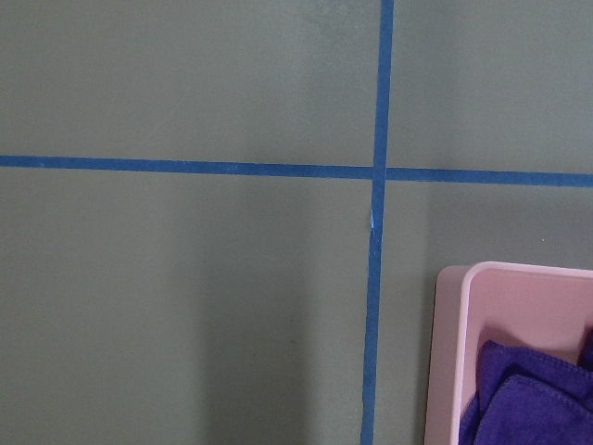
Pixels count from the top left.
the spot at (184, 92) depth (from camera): 35.9 cm
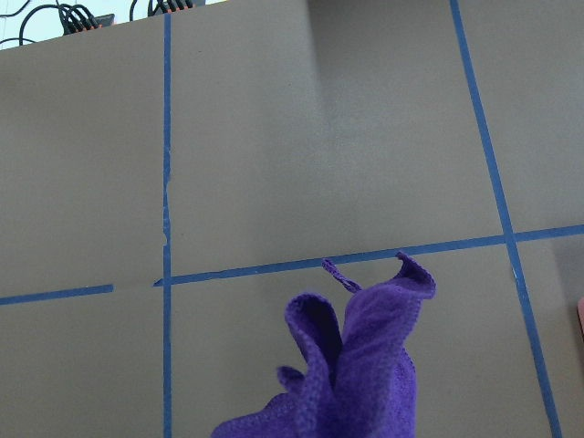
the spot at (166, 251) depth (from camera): 52.7 cm
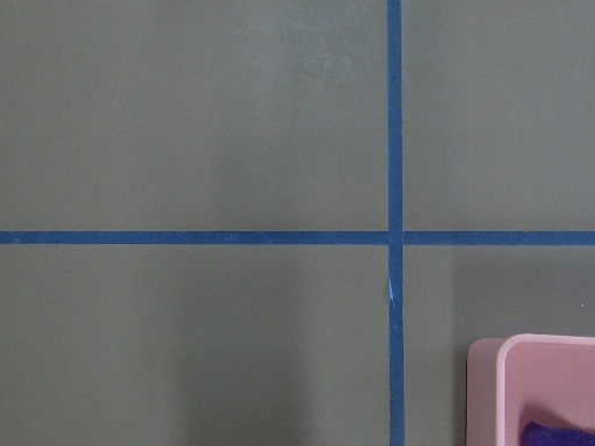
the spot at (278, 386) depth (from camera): 38.6 cm
